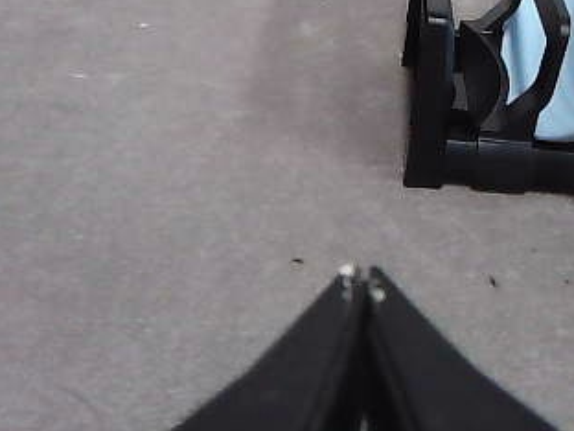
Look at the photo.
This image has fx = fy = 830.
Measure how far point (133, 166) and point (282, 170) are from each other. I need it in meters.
0.061
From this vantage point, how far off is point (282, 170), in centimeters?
35.1
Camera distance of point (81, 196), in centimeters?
33.2
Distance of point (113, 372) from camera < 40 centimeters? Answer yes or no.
yes
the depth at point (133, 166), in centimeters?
34.9
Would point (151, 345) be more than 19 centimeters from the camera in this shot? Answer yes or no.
yes
